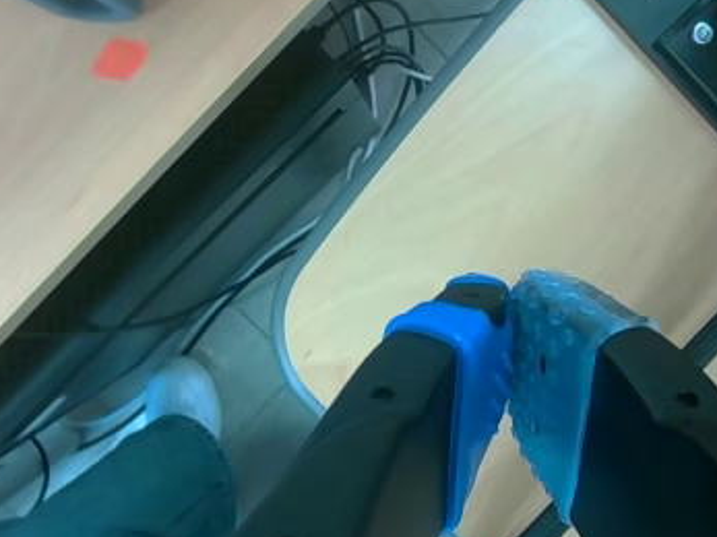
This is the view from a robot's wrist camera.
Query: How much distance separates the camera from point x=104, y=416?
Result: approx. 45.3 inches
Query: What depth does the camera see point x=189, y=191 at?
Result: approx. 22.8 inches
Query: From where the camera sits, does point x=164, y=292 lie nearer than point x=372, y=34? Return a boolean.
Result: true
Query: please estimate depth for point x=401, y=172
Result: approx. 16.0 inches
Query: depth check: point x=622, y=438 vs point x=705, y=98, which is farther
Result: point x=705, y=98
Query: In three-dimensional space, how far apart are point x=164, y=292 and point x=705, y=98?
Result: approx. 17.7 inches
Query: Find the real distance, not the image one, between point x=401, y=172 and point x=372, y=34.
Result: approx. 26.7 inches
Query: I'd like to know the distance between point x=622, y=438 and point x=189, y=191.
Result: approx. 20.2 inches
